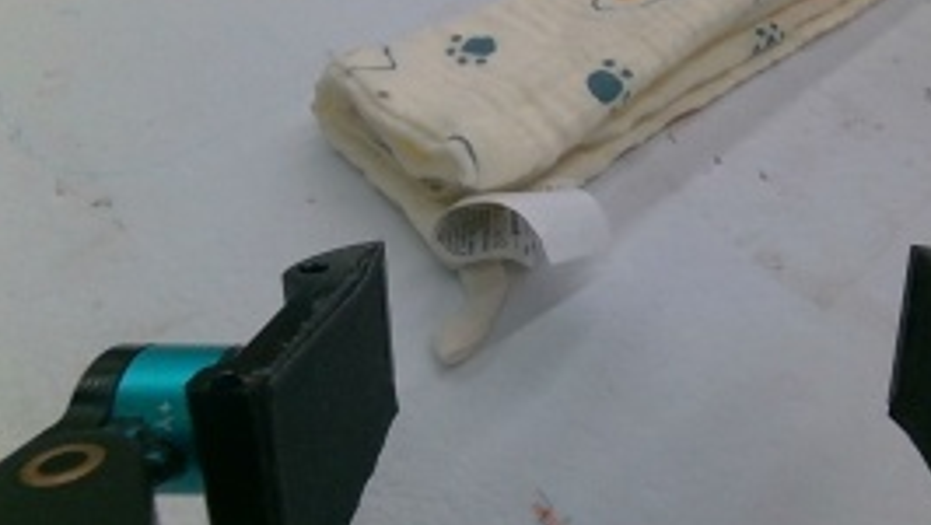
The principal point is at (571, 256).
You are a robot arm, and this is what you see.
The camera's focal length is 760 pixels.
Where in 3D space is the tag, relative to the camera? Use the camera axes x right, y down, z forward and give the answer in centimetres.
[-1.0, -0.6, 18.4]

